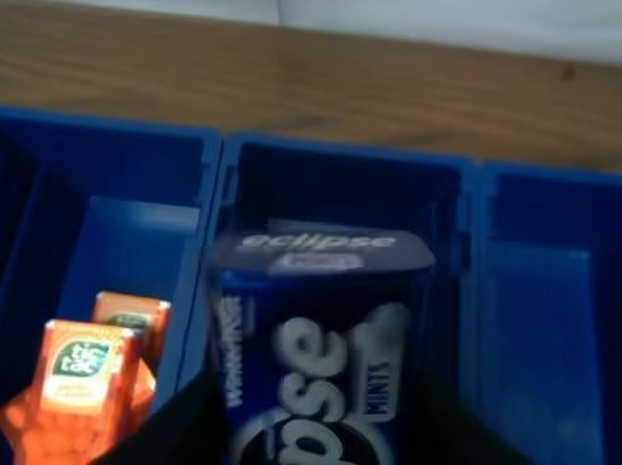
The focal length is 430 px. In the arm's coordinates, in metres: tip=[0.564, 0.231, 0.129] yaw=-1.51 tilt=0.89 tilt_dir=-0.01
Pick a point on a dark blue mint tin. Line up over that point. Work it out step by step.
Dark blue mint tin: at (325, 341)
Where the gripper would land: (328, 361)
Offset right in the image ≈ -0.001 m
Offset up in the image ≈ 0.003 m
Image right, in the arm's axes = (cos(yaw), sin(yaw)) = (cos(-1.51), sin(-1.51)) = (0.061, -0.998)
Image up, in the arm's axes = (-sin(yaw), cos(yaw)) = (0.998, 0.061)
Move = offset right × image right + offset up × image up = -0.001 × (0.061, -0.998) + 0.003 × (0.998, 0.061) = (0.003, 0.001) m
New position = tip + move = (0.564, 0.231) + (0.003, 0.001) = (0.567, 0.232) m
Length of the move = √(0.003² + 0.001²) = 0.003 m
Lined up before moving (within 0.02 m)? 0.003 < 0.02, so yes
